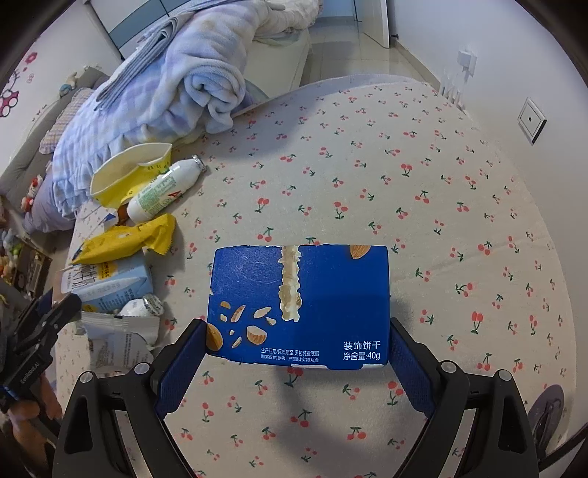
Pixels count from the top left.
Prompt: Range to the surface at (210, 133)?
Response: 28.8 centimetres

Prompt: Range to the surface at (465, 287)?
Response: 14.5 centimetres

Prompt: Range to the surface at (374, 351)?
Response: 9.1 centimetres

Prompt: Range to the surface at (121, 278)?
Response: 17.4 centimetres

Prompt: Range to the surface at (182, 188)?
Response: 24.0 centimetres

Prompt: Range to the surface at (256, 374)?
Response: 15.9 centimetres

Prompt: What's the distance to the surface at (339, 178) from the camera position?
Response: 21.0 centimetres

